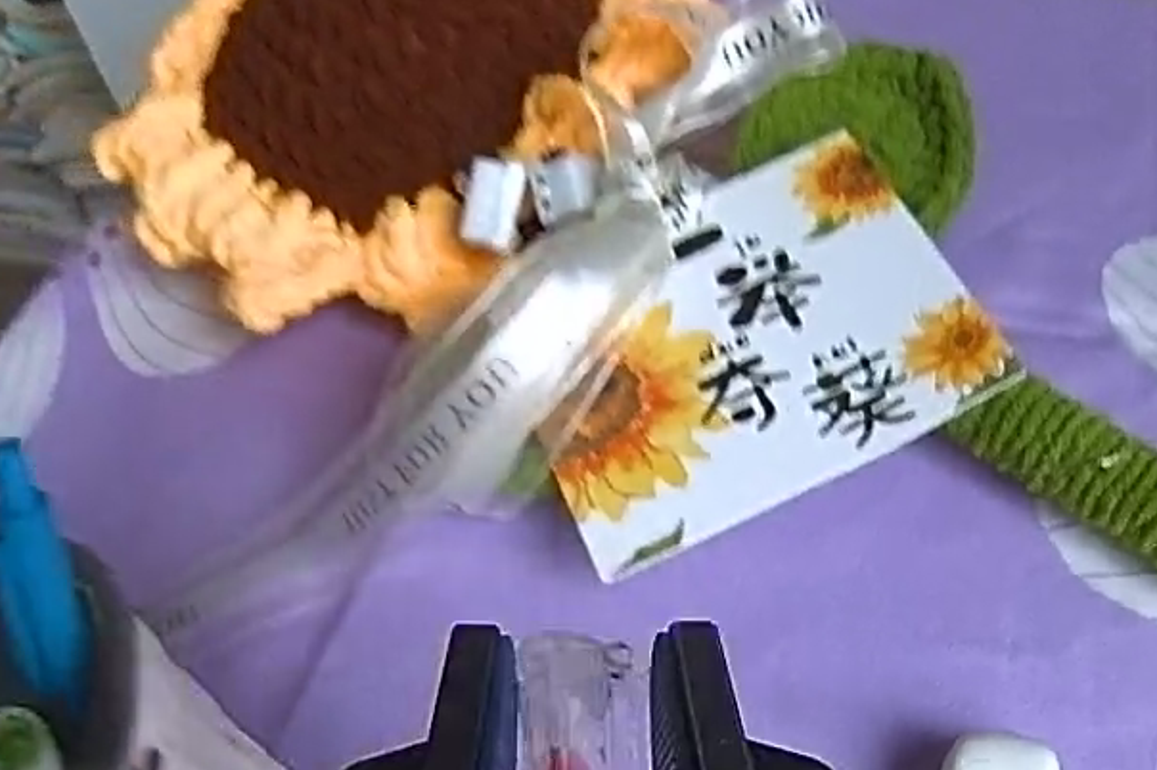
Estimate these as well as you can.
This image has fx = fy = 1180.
Once the picture is rotated 180 degrees, which would have the smaller top-origin y pixel value, the printed card at column 816, row 334 or the crochet sunflower at column 370, row 41?

the printed card

If the arm reached for the image centre instead of the printed card at column 816, row 334, which way would it need to shift to reach the printed card at column 816, row 334, left or right?

right

If a tracker's offset is estimated x minus true x (rightward positive), and it put the estimate on the crochet sunflower at column 370, row 41 when the truth was the printed card at column 816, row 334, is the offset positive or negative?

negative

Suppose a robot drags the crochet sunflower at column 370, row 41 a little to the right. Relative to the image, is that toward the centre or away from the centre?

toward the centre

